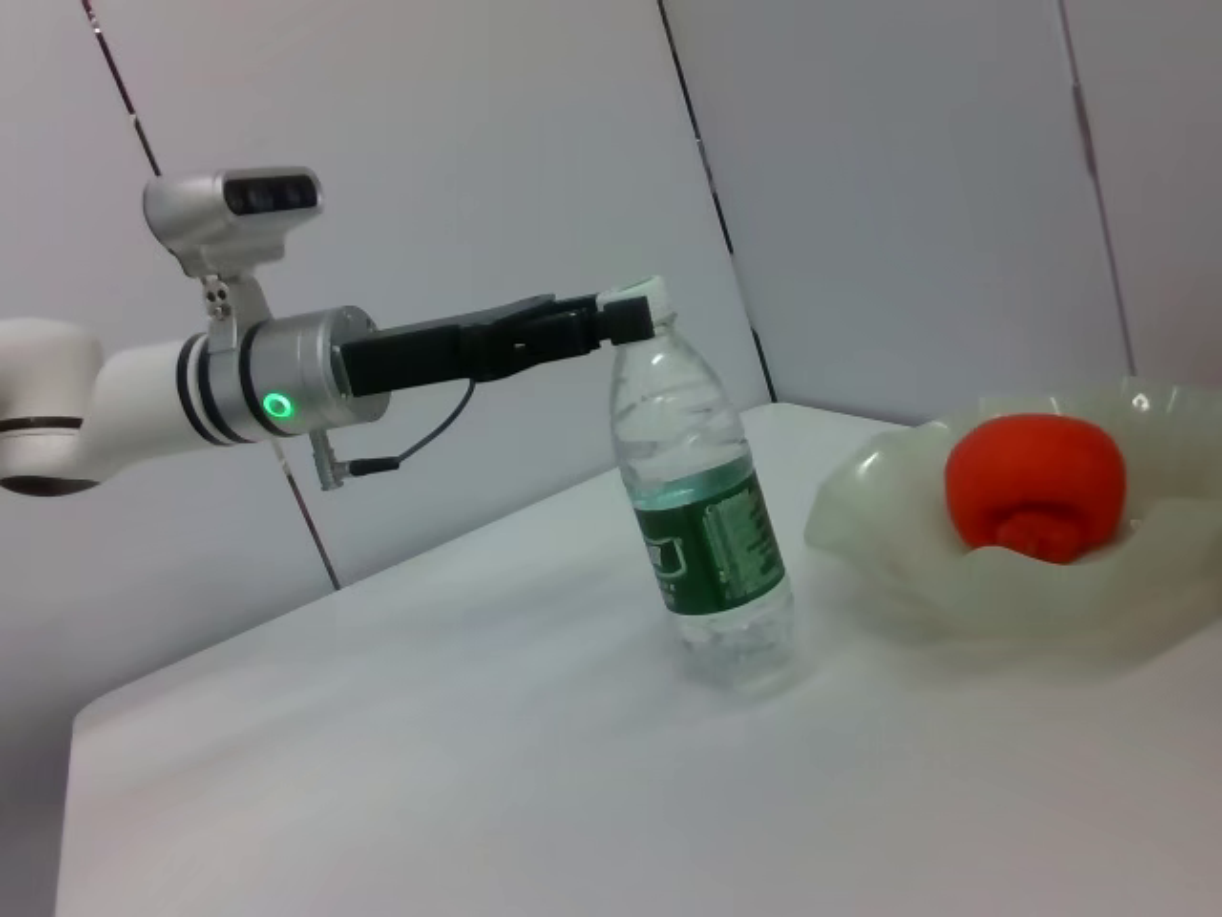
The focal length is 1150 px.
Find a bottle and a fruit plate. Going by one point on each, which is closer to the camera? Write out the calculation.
Bottle: pixel (676, 428), depth ≈ 54.2 cm
Fruit plate: pixel (881, 516), depth ≈ 62.0 cm
Compare the depths: 54.2 < 62.0
Closer to the camera: bottle
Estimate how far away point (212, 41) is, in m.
0.809
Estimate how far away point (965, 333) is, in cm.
75.8
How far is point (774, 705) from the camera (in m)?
0.537
